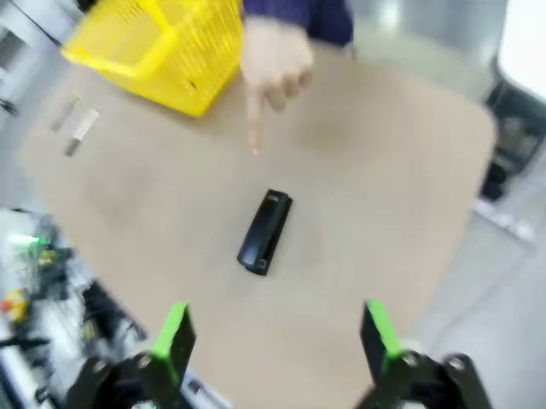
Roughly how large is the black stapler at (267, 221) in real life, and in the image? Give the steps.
Real size ≈ 11.3 cm
Opposite edges: (250, 270), (278, 191)
Apparent size = √((278 - 250)² + (270 - 191)²) = 84 px
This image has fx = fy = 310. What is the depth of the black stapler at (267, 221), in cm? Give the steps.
Distance from the camera = focal length · real size / apparent size = 310 · 11.3 / 84 = 41.7 cm
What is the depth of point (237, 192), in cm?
47.9
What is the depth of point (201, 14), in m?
0.376
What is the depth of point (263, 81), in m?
0.341
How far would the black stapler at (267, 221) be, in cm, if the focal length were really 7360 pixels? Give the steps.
Distance from the camera = focal length · real size / apparent size = 7360 · 11.3 / 84 = 990.1 cm
